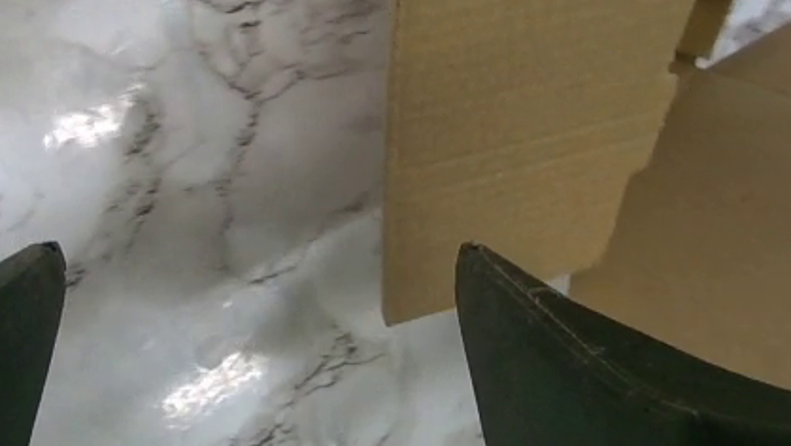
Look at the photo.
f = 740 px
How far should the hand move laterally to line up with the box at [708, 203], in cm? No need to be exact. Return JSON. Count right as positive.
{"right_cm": 12}
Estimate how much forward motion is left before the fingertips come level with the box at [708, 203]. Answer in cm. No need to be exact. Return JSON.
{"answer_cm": 4}
